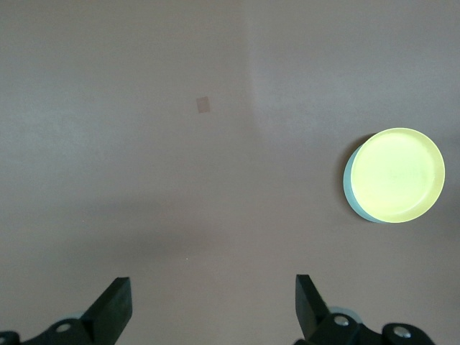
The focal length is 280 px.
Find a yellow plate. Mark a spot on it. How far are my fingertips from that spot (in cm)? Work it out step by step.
Where the fingertips would meet: at (214, 280), depth ~ 16.4 cm
Yellow plate: at (398, 172), depth ~ 56.0 cm
Forward = object depth - fingertip depth = 56.0 - 16.4 = 39.6 cm
Right of the fingertips ~ 34.7 cm
Down from the fingertips ~ -6.9 cm
Distance = sqrt(forward**2 + right**2 + down**2) = sqrt(39.6**2 + 34.7**2 + (-6.9)**2) = 53.1 cm
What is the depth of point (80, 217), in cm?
57.6
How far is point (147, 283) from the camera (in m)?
0.59
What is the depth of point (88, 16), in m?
0.54
